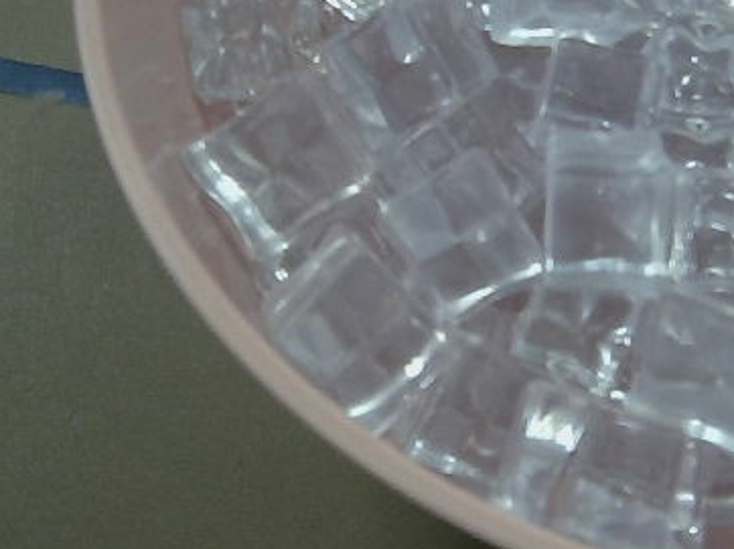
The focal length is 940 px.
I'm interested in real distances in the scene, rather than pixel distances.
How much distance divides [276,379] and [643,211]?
2.99 inches

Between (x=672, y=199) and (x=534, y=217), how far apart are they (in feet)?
0.08

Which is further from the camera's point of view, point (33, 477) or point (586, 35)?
point (33, 477)

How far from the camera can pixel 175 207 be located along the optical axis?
13.0 cm

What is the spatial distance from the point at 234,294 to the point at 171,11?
0.06m

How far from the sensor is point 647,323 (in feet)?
0.49

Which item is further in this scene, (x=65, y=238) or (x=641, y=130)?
(x=65, y=238)

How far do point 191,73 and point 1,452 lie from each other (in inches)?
3.91

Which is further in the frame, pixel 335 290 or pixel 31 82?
pixel 31 82

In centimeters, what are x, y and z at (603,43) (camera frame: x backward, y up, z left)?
(-17.8, 4.4, -4.5)

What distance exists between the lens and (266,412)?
209 millimetres

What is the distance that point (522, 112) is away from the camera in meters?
0.17

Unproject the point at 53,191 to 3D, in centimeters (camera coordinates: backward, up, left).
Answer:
(-23.3, 2.0, 7.4)

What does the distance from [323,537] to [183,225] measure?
95 mm

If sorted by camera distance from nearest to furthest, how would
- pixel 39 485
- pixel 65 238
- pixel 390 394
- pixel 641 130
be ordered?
pixel 390 394
pixel 641 130
pixel 39 485
pixel 65 238

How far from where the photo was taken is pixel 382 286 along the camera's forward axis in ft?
0.47

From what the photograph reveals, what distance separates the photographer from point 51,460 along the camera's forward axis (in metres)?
0.21

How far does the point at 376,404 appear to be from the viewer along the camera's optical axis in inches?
5.31

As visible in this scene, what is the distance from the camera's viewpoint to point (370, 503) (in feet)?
0.66

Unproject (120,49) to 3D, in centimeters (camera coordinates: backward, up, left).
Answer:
(-14.7, 3.4, 3.7)

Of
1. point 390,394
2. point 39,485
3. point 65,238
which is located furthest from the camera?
point 65,238

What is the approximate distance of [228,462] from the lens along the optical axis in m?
0.20

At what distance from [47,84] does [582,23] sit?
13.8 centimetres
